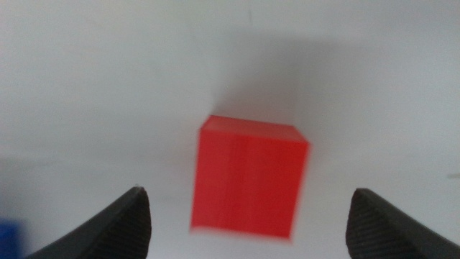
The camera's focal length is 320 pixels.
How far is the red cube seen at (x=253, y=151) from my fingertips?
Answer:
The fingertips are 3.2 centimeters from the red cube seen at (x=253, y=151).
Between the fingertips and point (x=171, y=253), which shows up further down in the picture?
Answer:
In the picture, point (x=171, y=253) appears further down.
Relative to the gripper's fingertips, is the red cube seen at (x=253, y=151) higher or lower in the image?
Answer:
In the image, the red cube seen at (x=253, y=151) appears higher than the gripper's fingertips.
